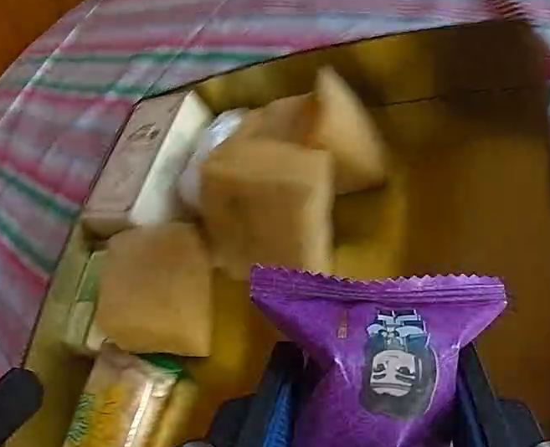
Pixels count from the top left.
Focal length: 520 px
Ranking the purple snack packet located at 384,371 and the spot at pixel 522,89 by distance from the camera, which comes out farther? Looks like the spot at pixel 522,89.
The gold tray located at 468,170 to the purple snack packet located at 384,371, how far? It comes to 18.5 centimetres.
Estimate depth: the gold tray located at 468,170. About 25.3 centimetres.
Which sits further from the lens, the spot at pixel 197,429 or the spot at pixel 194,119? The spot at pixel 194,119 lies farther out.
In terms of distance from the camera, does the spot at pixel 319,353 exceed the spot at pixel 488,5? Reply YES or NO. NO.
Guess how far the spot at pixel 22,313 is from the lens. I'd say 38.8 centimetres.
